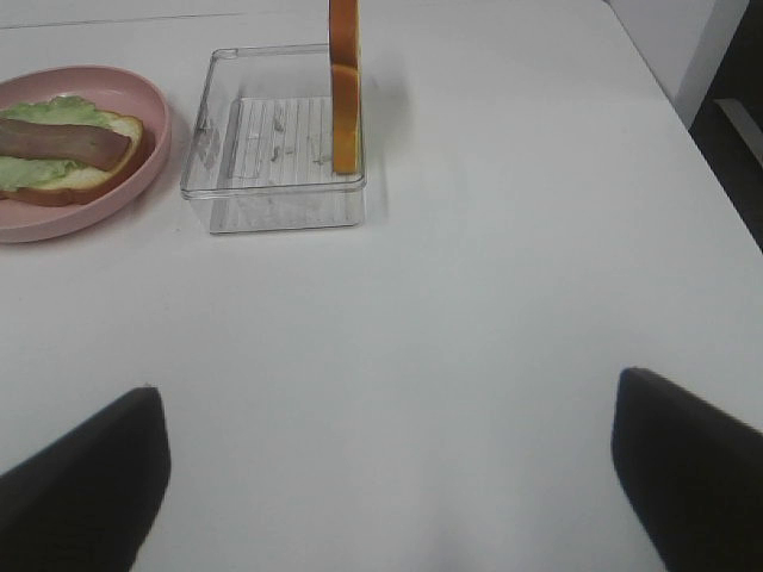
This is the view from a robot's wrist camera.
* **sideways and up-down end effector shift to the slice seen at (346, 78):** 1.8 centimetres left, 4.5 centimetres up
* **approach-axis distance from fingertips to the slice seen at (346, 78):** 34.3 centimetres
